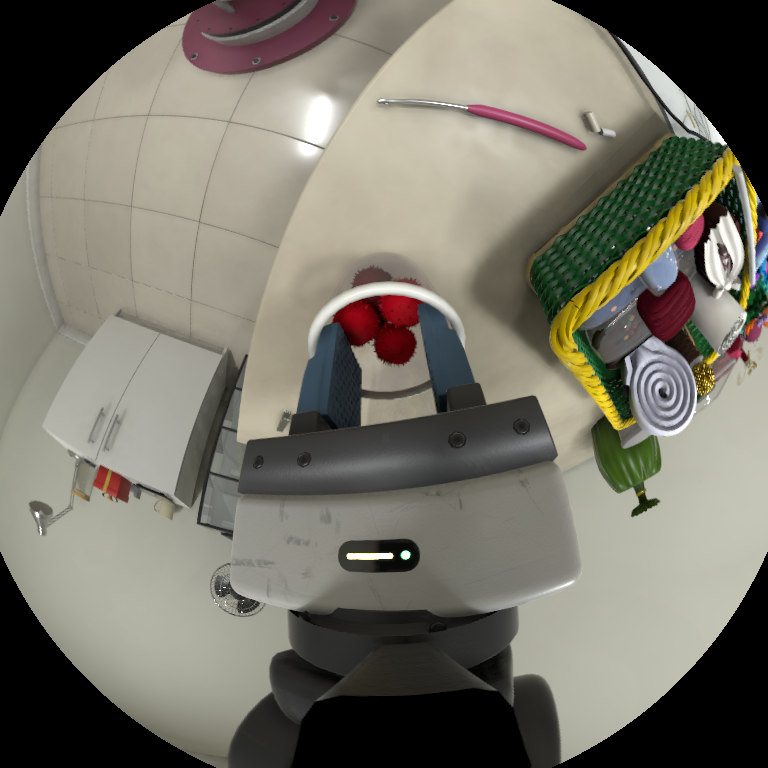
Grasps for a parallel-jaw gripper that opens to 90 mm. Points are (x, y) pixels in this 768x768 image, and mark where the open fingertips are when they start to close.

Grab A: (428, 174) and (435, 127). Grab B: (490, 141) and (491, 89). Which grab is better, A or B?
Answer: B

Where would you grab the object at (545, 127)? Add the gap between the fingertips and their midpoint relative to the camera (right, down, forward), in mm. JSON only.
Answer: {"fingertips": [[492, 137], [495, 94]], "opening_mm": 29, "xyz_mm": [59, -144, 70]}

